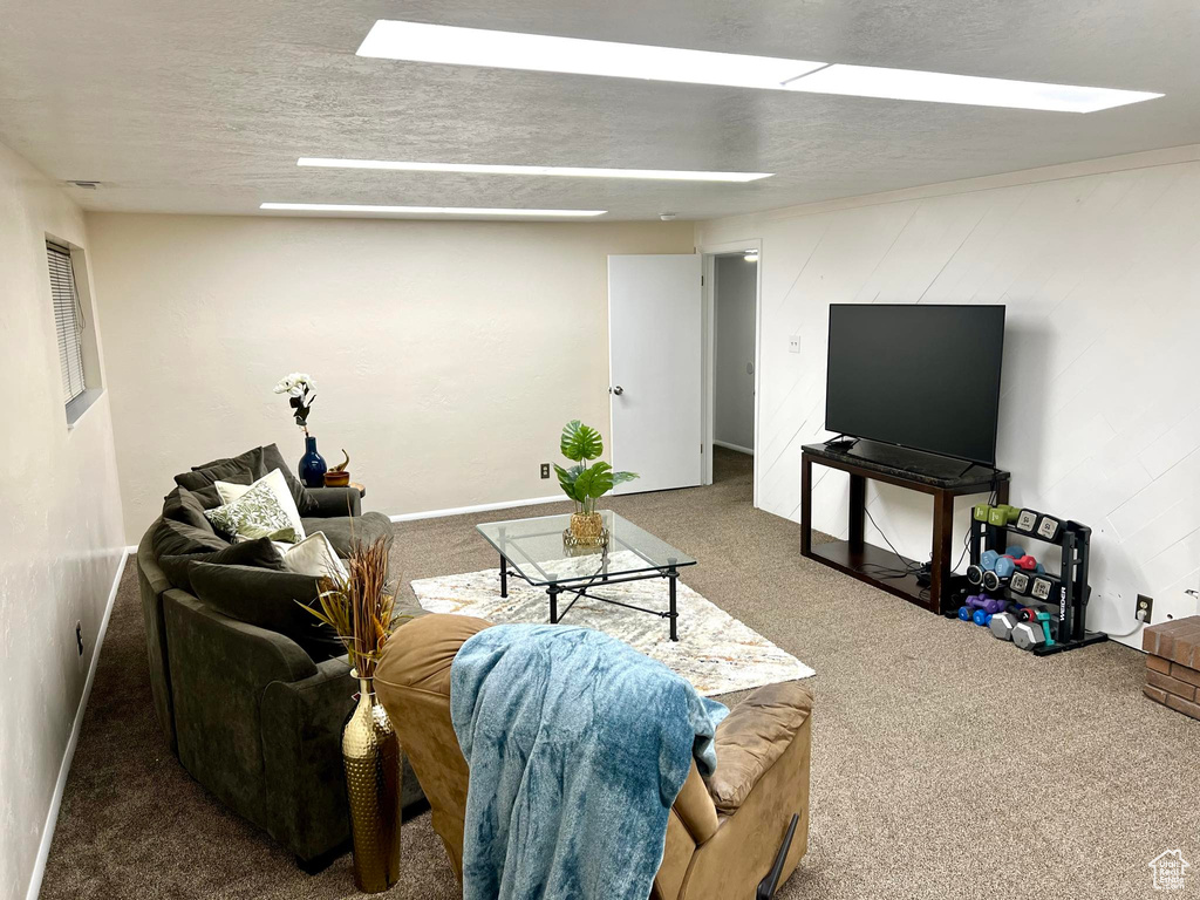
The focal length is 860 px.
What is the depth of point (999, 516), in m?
4.477
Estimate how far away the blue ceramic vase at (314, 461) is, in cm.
553.1
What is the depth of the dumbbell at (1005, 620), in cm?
428.1
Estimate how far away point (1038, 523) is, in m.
4.262
